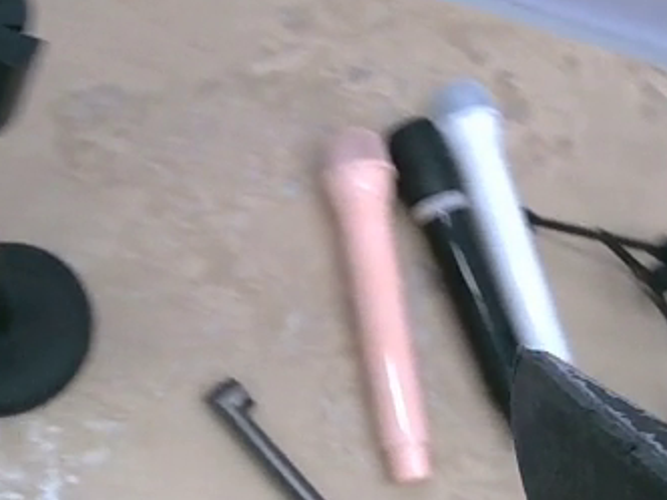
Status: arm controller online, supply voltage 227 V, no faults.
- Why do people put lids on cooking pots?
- A lid traps heat and steam, so food cooks faster and less water is lost.
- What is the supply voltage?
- The supply voltage is 227 V.
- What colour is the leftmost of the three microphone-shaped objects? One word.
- Pink
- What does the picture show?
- It shows three microphone-shaped objects lying on a mottled tan surface, with some dark objects around them.
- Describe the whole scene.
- Three microphone-shaped objects lie close together on a mottled tan surface, along with a thin dark stick-like item and a dark cable. A round black object sits at the left edge, and a dark gripper finger appears at the lower right. The image is somewhat blurry.
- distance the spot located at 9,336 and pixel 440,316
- approximately 28.1 cm
